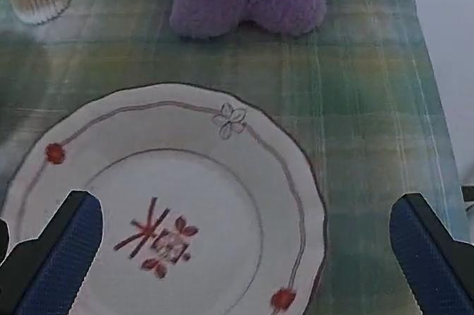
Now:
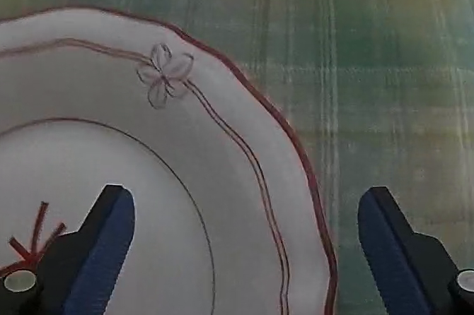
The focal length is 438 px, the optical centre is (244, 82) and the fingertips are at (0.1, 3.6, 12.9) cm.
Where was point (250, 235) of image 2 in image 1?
[282, 201]
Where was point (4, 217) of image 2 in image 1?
[126, 208]
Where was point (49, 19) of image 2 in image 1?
[153, 89]
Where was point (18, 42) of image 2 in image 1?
[133, 103]
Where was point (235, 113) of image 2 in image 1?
[273, 140]
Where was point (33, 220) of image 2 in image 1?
[147, 208]
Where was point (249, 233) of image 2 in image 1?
[281, 200]
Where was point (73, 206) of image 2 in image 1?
[173, 198]
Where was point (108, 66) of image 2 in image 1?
[194, 117]
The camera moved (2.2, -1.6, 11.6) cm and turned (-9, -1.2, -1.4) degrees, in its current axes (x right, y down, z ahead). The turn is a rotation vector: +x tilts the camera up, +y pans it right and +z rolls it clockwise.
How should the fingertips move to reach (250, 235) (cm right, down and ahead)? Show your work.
In image 1: (282, 201)
Lens distortion: small
Corrected for the turn = (282, 201) rotated by (9, 1.2, 1.4) degrees = (288, 131)
Disparity in y = 131 - 235 = -104 px
Pixels from centre = 131 - 82 = 49 px
Depth = (focal length * move down - pixels from centre * move ahead) / disparity = (438 * (-1.6) - 49 * 11.6) / (-104) = (-700.8 - 568.4) / (-104) = -1269.2 / (-104) = 12.2 cm
Right of the camera ~ 0.2 cm
Down from the camera ~ 4.5 cm
From the fingertips = (right, down, depth) - fingertips = (0.2, 4.5, 12.2) - (0.1, 3.6, 12.9) = (0.1, 0.9, -0.7) cm
Between the fingers? yes
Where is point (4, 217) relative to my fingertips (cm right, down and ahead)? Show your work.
In image 1: (126, 208)
Lens distortion: too large to triangulate
Depth by eye ~ 13.4 cm
Right of the camera ~ -8.6 cm
Down from the camera ~ 4.8 cm
From the fingertips = (right, down, depth) - fingertips = (-8.6, 4.8, 13.4) - (0.1, 3.6, 12.9) = (-8.7, 1.2, 0.5) cm
Between the fingers? no
